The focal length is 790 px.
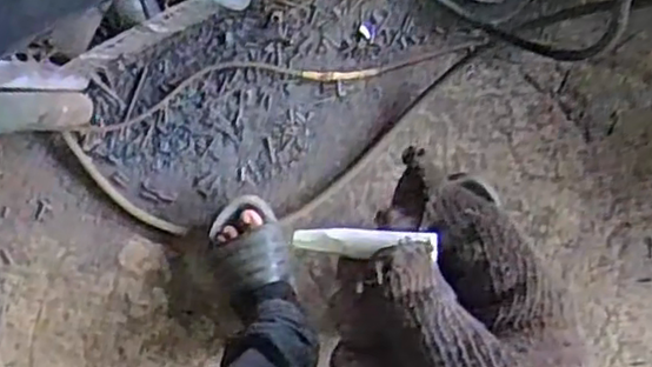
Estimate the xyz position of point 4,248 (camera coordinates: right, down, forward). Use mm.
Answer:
(-483, 98, 1181)

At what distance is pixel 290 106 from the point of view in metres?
1.109

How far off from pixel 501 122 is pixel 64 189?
635 mm

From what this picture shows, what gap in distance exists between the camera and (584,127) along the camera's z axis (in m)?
1.080

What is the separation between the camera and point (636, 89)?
3.475 feet

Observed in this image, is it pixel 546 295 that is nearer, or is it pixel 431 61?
pixel 546 295

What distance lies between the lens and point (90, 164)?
44.78 inches

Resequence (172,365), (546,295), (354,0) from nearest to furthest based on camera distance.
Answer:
(546,295)
(354,0)
(172,365)

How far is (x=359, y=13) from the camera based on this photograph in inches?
42.38

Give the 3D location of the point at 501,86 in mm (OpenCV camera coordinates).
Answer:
(239, -132, 1081)

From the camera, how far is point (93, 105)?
1.123 meters

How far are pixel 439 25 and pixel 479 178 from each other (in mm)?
217

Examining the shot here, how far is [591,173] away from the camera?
1.089 metres

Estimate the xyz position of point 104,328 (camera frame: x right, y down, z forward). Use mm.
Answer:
(-332, 217, 1183)

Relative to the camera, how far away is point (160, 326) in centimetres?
117.7

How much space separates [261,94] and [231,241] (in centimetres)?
21.4

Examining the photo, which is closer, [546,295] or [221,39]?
[546,295]

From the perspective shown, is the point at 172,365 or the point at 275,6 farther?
the point at 172,365

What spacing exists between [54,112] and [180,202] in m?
0.232

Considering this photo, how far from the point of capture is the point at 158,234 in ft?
3.790

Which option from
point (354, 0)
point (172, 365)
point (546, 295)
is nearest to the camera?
point (546, 295)

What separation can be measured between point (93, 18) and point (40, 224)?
14.78 inches

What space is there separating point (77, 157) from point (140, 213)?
0.401 ft
